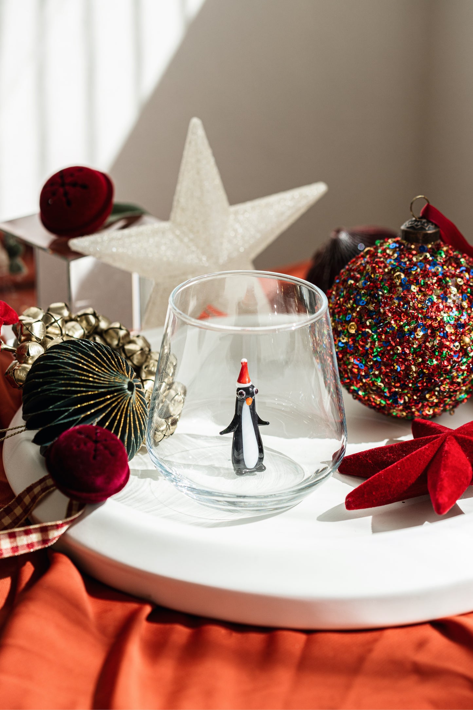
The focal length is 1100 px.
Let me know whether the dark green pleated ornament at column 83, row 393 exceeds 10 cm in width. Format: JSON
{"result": false}
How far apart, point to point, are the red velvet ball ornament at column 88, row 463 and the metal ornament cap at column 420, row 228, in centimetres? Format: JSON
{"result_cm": 19.2}
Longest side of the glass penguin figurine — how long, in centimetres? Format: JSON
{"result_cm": 4.9}
